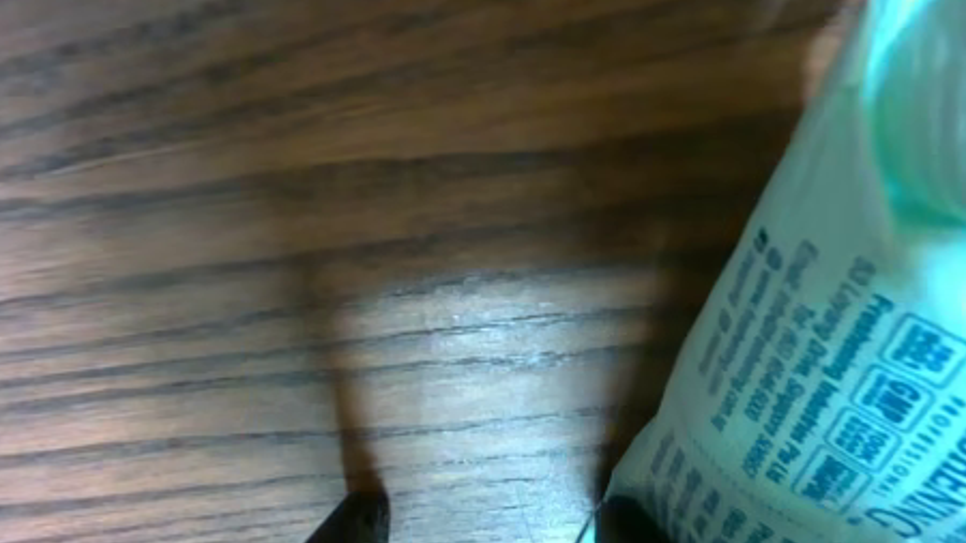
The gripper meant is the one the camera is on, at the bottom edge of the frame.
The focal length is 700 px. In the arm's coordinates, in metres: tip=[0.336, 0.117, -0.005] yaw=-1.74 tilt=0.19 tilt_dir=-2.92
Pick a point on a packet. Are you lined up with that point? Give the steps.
Packet: pixel (937, 374)
Spot straight below the gripper: (505, 507)
Error right in the picture ≈ 0.039 m
Error up in the picture ≈ 0.038 m
Picture right, in the arm's axes = (cos(yaw), sin(yaw)) = (cos(-1.74), sin(-1.74)) = (-0.168, -0.986)
Picture up, in the arm's axes = (-sin(yaw), cos(yaw)) = (0.986, -0.168)
Move = error right × picture right + error up × picture up = 0.039 × (-0.168, -0.986) + 0.038 × (0.986, -0.168) = (0.031, -0.045) m
New position = tip + move = (0.336, 0.117) + (0.031, -0.045) = (0.367, 0.072) m
Length of the move = √(0.031² + (-0.045)²) = 0.055 m
Lined up (within 0.02 m)? 0.055 ≥ 0.02, so no
